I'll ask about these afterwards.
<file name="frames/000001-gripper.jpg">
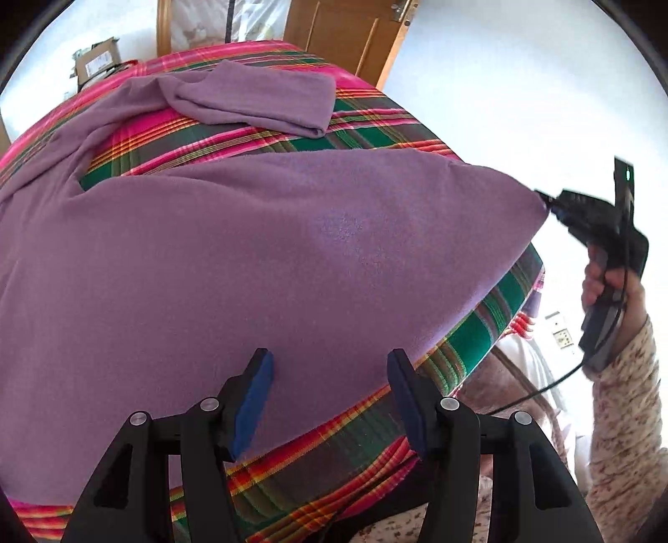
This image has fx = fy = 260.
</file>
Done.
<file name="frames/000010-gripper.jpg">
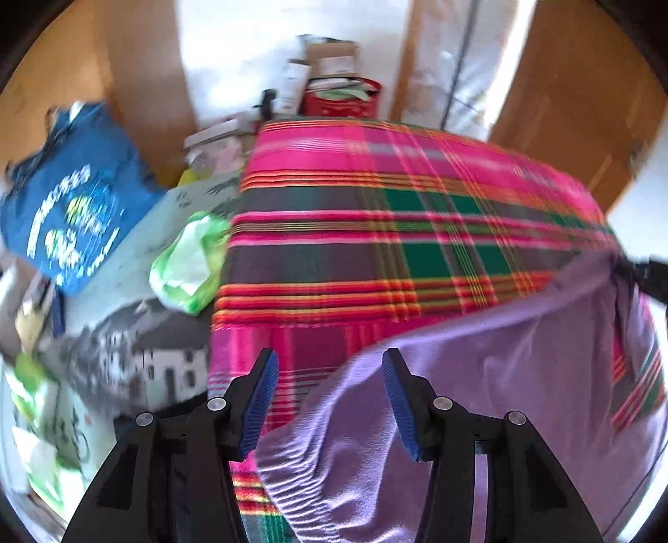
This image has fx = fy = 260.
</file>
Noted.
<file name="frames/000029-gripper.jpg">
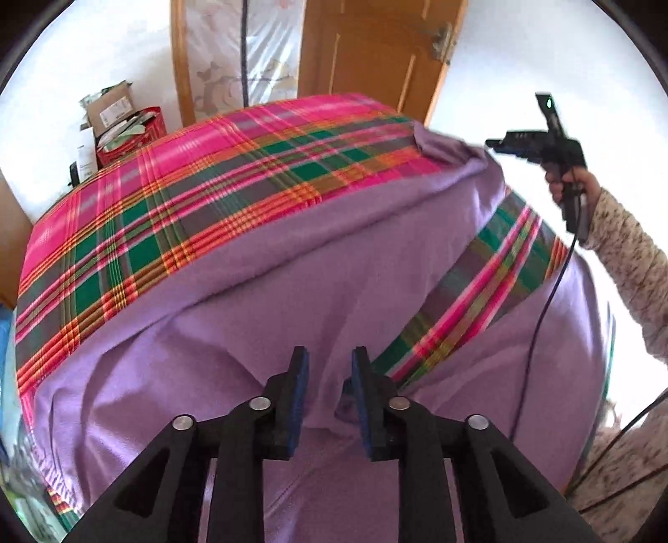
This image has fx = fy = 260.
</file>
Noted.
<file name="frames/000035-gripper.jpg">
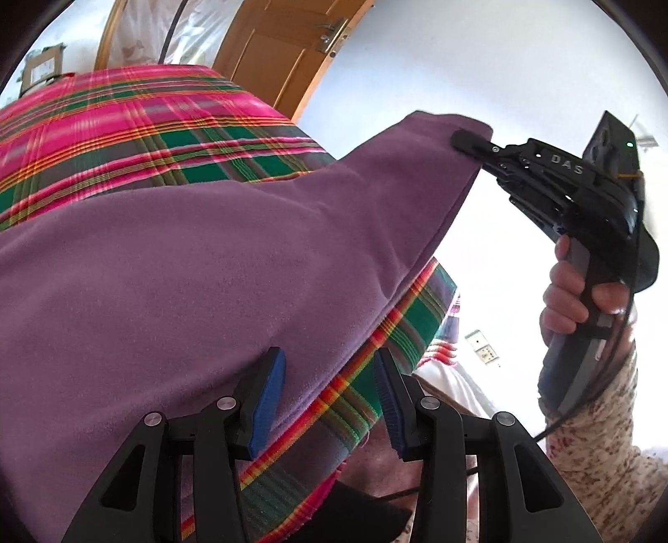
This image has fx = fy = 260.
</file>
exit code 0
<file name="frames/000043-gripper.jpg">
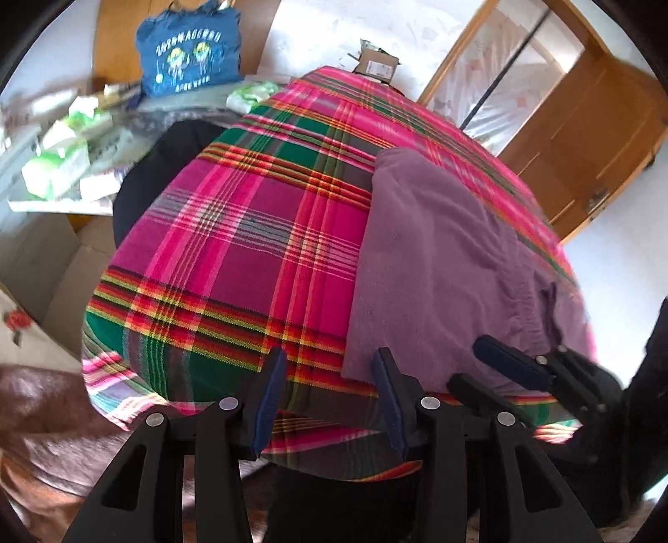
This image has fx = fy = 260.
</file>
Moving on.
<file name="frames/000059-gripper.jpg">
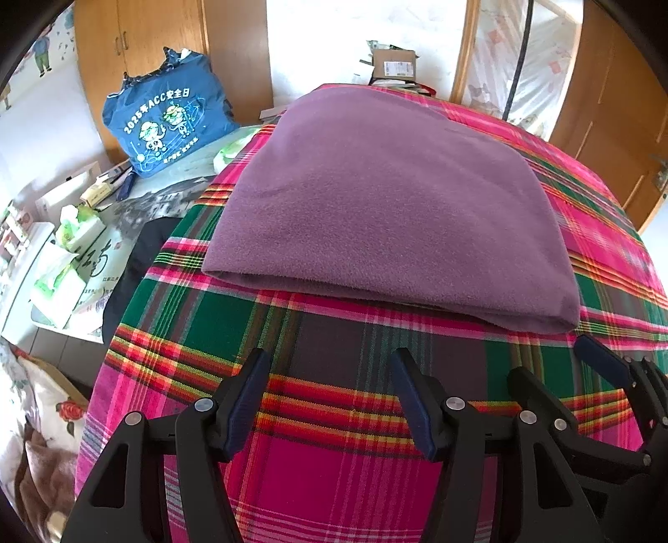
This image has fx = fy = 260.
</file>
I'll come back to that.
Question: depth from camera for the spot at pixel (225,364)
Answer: It's roughly 123 millimetres from the lens.

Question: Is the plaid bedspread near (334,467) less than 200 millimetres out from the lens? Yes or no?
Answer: yes

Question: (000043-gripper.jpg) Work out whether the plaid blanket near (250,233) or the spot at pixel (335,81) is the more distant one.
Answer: It's the spot at pixel (335,81).

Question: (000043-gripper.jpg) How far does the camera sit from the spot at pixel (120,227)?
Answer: That's 245 millimetres.

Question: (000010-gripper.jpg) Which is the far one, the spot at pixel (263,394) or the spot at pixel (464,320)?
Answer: The spot at pixel (464,320).

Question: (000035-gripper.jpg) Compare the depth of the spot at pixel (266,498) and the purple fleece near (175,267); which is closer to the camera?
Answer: The spot at pixel (266,498) is the nearer one.

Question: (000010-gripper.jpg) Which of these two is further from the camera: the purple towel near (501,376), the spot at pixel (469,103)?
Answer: That's the spot at pixel (469,103).

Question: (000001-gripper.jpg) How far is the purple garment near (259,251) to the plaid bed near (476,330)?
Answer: It's about 156 millimetres.

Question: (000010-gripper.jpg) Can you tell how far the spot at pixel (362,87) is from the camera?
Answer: 759 millimetres, roughly.

